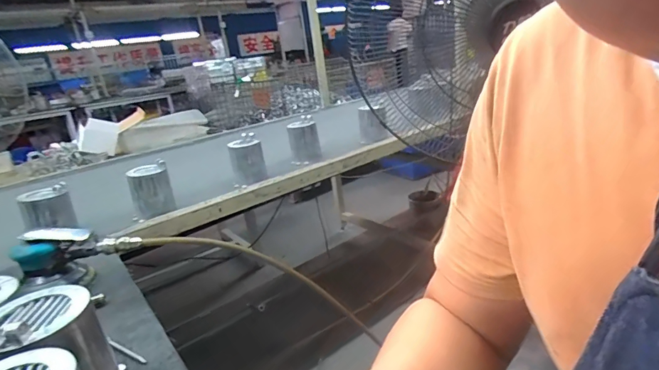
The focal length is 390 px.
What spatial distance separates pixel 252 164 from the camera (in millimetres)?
1000

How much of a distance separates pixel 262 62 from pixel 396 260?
166.0 cm

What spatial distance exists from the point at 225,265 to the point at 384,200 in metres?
0.91

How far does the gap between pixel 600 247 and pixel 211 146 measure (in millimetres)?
1374

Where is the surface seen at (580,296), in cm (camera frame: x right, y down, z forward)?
(14.7, 6.5, 23.1)

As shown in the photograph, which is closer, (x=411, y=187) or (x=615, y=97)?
(x=615, y=97)

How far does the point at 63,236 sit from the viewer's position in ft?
1.87

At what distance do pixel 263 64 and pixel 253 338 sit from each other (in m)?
1.86

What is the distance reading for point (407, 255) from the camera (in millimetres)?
1726

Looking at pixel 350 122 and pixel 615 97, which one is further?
pixel 350 122

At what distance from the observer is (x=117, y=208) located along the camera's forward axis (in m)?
1.06

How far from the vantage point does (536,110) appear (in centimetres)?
25.3

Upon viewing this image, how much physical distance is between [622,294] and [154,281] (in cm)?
179.0

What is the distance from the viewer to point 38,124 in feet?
6.30

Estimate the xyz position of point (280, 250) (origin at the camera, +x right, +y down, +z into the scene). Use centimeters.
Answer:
(-24.3, 32.3, 193.7)

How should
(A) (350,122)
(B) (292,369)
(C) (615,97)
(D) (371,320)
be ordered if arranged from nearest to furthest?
(C) (615,97), (B) (292,369), (D) (371,320), (A) (350,122)

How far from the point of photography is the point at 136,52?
2.01 meters

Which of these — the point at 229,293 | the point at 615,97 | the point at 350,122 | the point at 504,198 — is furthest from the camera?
the point at 350,122

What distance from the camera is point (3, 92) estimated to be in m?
1.66

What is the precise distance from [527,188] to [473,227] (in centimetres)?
7.5

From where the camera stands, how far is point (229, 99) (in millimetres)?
2363

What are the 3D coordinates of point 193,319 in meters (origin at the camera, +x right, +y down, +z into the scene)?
(-0.528, 0.520, 1.528)
